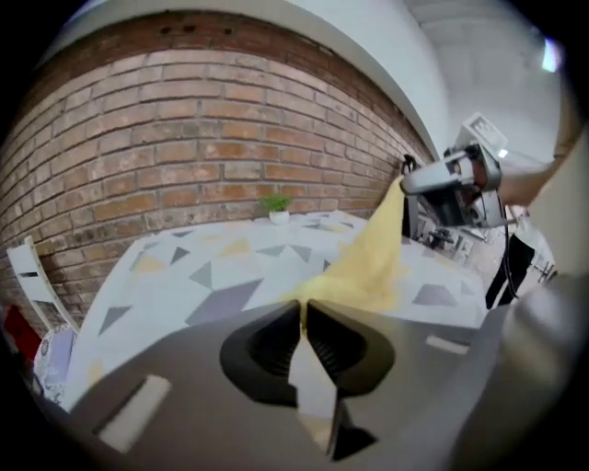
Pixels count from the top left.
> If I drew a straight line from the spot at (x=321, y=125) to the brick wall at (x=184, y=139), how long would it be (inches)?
17.8
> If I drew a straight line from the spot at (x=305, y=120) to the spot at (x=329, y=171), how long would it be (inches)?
8.7
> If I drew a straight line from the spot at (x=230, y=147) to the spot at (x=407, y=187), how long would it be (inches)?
16.6
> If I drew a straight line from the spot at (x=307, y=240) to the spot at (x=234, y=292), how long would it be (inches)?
8.5
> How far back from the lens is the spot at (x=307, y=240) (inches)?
13.8
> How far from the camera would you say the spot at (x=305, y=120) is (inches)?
15.7
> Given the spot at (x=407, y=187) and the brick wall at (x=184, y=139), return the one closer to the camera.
spot at (x=407, y=187)
